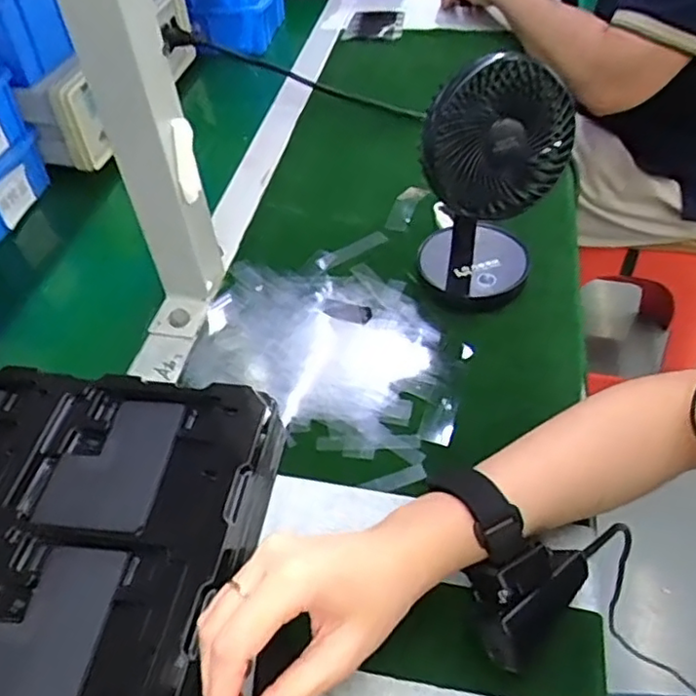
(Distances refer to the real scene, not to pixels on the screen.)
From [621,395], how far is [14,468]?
0.384m

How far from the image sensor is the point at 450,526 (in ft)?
1.114

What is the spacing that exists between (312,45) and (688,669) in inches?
50.93

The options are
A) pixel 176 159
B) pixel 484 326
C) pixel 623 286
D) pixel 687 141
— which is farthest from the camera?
pixel 623 286

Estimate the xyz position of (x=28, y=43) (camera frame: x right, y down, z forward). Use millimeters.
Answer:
(-303, -289, 612)

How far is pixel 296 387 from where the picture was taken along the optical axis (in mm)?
486

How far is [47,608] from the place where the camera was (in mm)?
339

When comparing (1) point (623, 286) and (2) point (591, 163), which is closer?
(2) point (591, 163)

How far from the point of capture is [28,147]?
66.4 cm

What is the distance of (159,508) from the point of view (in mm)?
374

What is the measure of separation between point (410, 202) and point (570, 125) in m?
0.193

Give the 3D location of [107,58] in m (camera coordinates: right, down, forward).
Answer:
(-0.147, -0.177, 0.395)

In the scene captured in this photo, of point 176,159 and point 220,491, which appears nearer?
point 220,491

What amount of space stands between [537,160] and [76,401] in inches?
14.08

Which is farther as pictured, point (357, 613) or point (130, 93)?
point (130, 93)

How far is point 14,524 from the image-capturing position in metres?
0.367

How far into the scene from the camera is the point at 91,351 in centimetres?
73.7

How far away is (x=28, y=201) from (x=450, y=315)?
462 millimetres

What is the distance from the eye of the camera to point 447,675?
1.136ft

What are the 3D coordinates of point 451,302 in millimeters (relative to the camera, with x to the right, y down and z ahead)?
(84, -37, 522)

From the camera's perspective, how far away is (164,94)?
1.417 ft

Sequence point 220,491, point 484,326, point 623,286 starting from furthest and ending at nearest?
point 623,286 > point 484,326 > point 220,491

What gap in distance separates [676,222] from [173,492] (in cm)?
108.4
